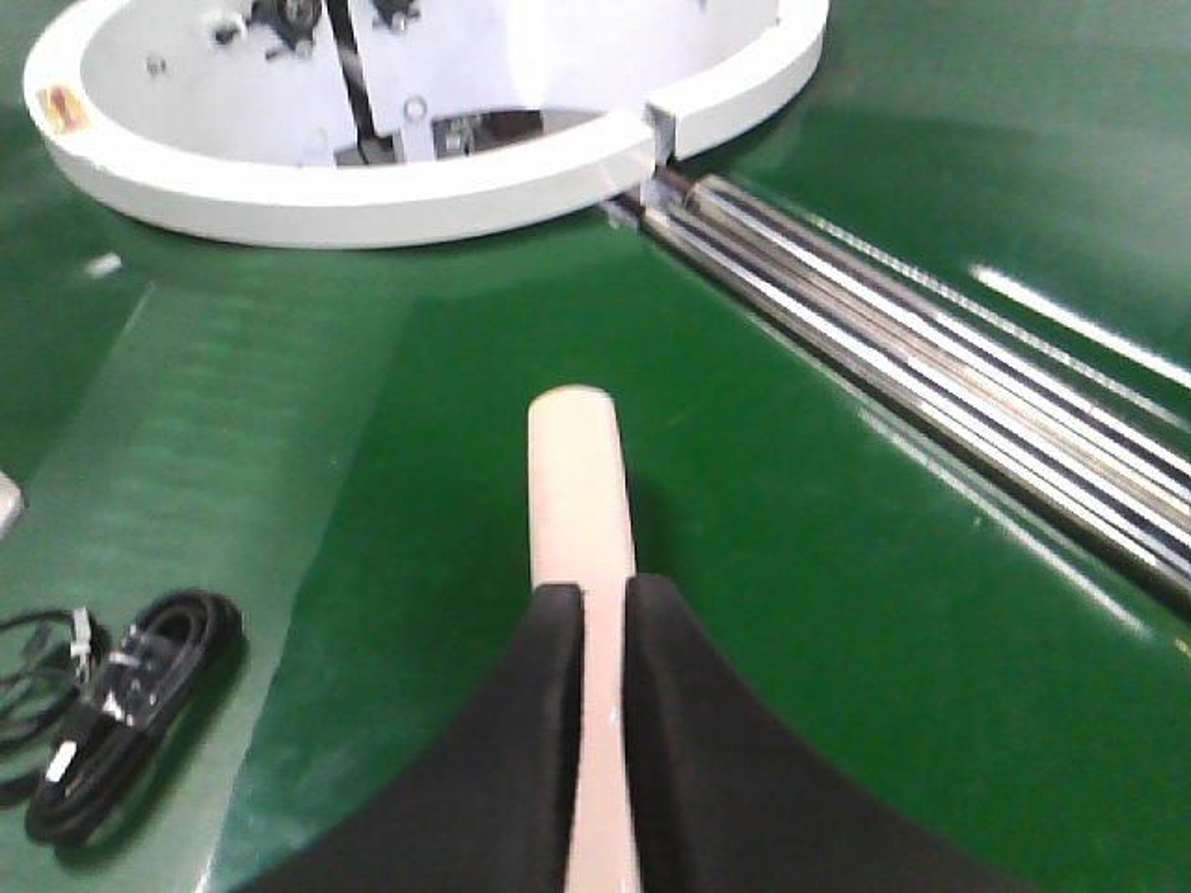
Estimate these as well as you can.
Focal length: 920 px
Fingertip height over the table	228 mm.
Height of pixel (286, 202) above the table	38 mm.
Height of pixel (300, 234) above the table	16 mm.
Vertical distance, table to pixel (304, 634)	0 mm.
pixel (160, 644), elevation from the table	20 mm.
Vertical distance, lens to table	335 mm.
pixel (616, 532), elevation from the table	56 mm.
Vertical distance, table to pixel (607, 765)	65 mm.
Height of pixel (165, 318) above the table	0 mm.
